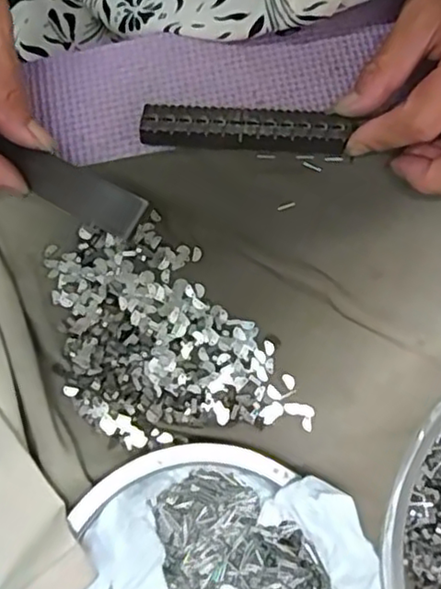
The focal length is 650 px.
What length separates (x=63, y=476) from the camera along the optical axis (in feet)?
0.883

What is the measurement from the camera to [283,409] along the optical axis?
0.285 meters

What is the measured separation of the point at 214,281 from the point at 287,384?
0.056m

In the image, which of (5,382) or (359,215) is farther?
(359,215)

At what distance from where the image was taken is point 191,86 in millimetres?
314

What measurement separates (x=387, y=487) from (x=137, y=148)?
0.618ft

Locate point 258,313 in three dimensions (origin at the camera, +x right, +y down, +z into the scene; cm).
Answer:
(1.7, 0.8, 29.2)

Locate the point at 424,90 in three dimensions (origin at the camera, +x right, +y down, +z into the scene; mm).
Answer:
(84, -84, 254)

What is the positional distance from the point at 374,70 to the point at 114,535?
0.754ft

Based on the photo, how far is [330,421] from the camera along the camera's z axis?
0.285 m

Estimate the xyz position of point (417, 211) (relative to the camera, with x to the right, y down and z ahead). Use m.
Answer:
(0.092, -0.039, 0.297)

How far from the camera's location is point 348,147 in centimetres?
29.1

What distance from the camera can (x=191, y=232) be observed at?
29.8 cm

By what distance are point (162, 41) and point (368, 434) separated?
0.212 m

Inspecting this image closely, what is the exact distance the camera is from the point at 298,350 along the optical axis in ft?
0.948

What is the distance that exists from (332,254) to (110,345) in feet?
0.352

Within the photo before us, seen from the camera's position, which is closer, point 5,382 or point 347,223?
point 5,382

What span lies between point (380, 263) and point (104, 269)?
126mm

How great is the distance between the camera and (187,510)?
283 millimetres

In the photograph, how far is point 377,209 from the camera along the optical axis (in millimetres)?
298
